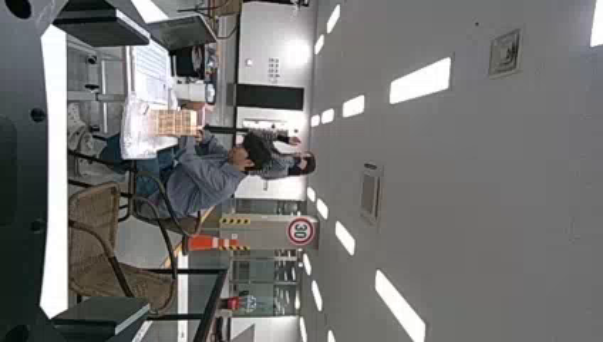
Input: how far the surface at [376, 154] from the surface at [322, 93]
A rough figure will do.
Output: 374 centimeters
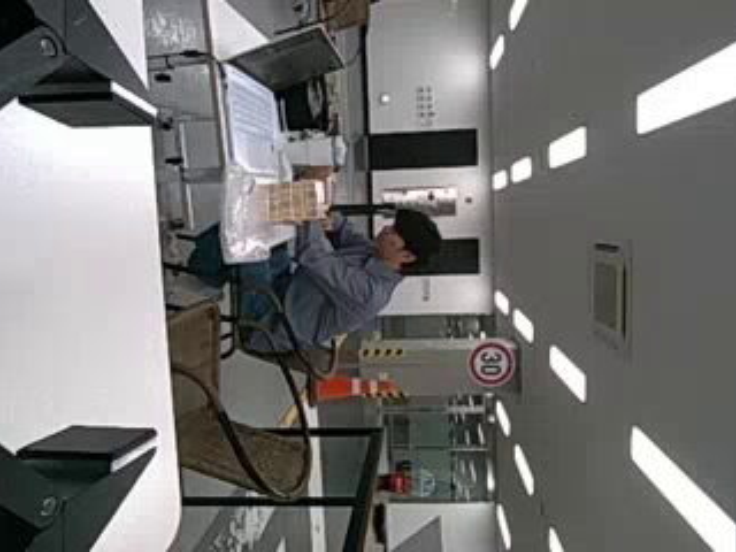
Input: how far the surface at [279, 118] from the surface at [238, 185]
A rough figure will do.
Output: 57 centimeters
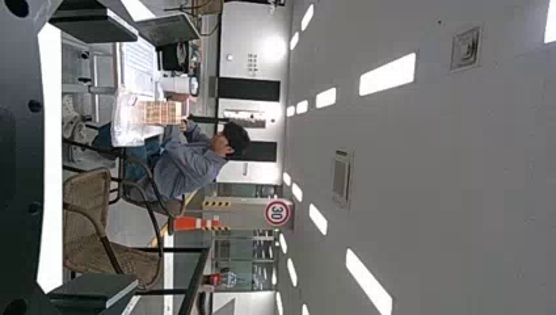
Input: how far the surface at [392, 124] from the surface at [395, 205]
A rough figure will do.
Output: 86 centimeters
